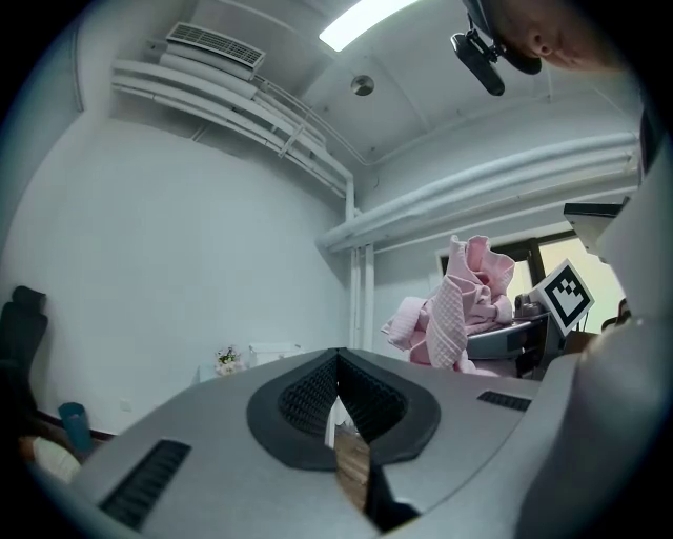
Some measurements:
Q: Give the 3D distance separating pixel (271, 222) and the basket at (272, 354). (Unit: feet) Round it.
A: That's roughly 3 ft.
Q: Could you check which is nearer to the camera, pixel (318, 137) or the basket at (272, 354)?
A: Looks like the basket at (272, 354).
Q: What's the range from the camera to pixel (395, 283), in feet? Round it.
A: That's 5 ft.
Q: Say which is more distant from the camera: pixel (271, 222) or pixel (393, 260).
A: The more distant is pixel (393, 260).
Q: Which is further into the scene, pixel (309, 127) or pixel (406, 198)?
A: Pixel (309, 127) is the farther one.
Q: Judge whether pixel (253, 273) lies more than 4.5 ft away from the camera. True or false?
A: false
